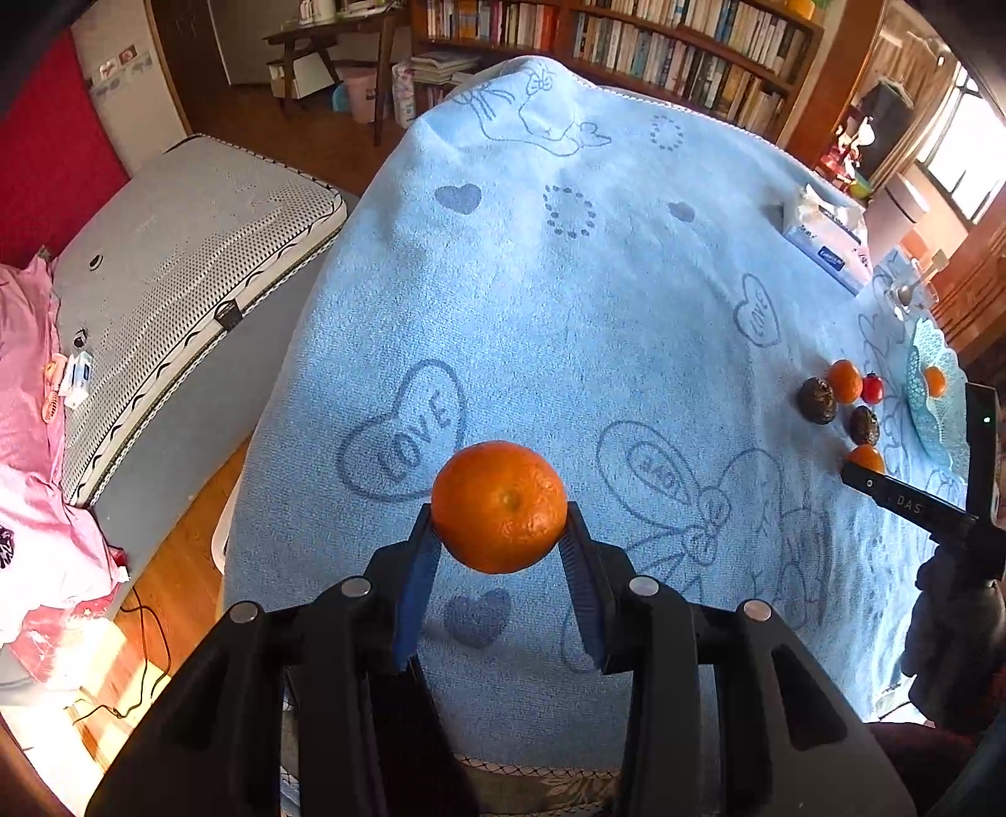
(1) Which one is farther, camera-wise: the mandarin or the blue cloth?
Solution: blue cloth
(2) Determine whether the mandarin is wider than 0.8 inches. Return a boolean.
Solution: True
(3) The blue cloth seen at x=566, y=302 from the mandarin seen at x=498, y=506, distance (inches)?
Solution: 7.6
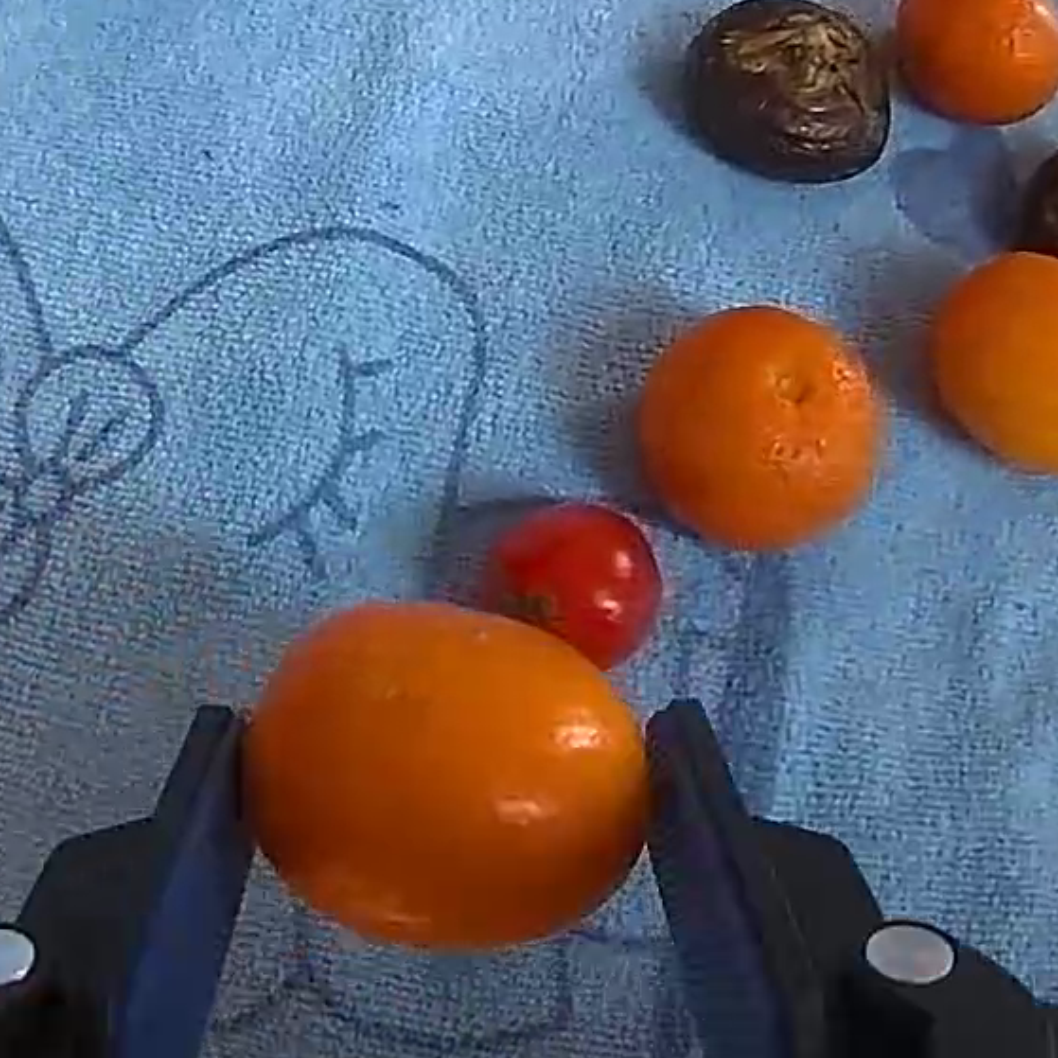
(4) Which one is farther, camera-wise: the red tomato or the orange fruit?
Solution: red tomato
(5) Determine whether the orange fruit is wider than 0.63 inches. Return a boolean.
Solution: True
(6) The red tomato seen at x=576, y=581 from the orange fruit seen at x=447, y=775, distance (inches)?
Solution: 2.9
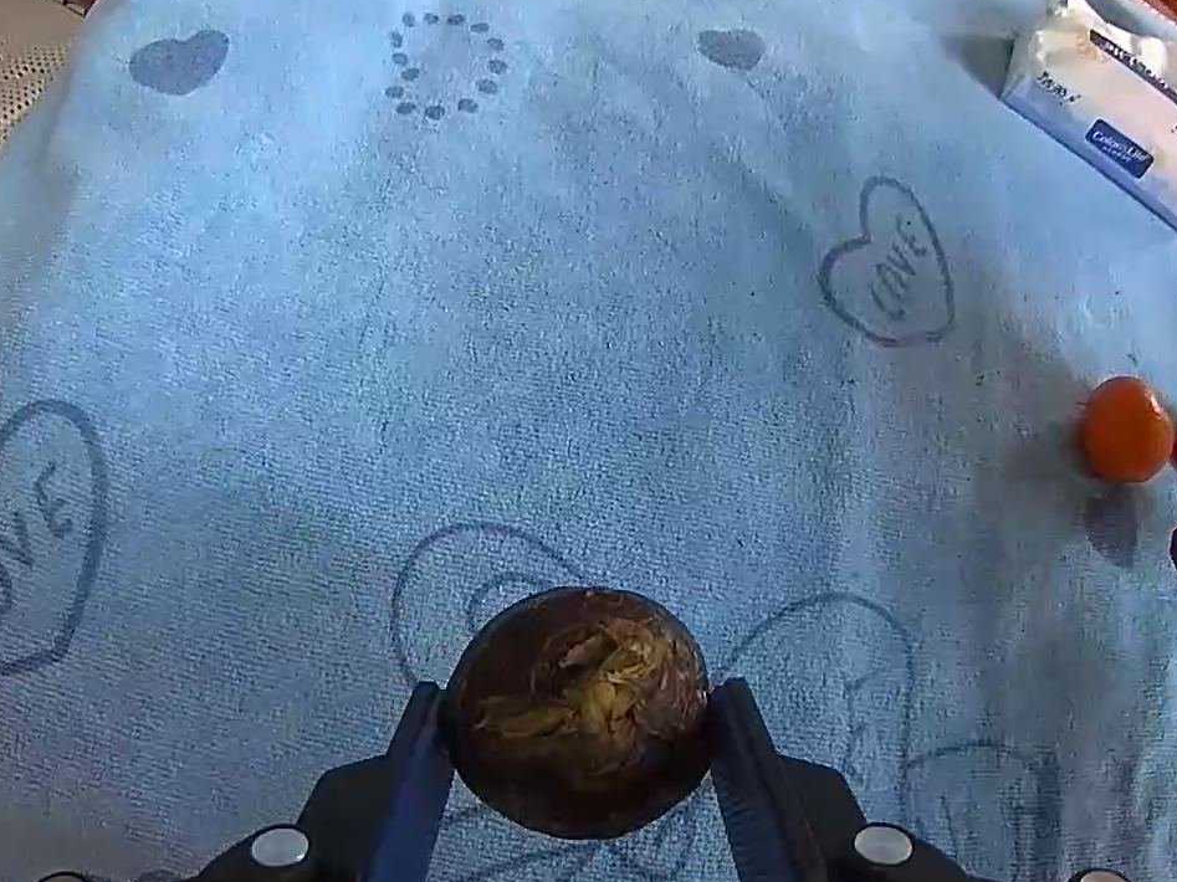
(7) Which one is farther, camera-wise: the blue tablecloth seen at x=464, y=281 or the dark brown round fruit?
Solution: blue tablecloth
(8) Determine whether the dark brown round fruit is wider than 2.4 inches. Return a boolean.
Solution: False
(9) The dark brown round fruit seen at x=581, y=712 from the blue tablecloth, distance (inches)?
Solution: 6.5
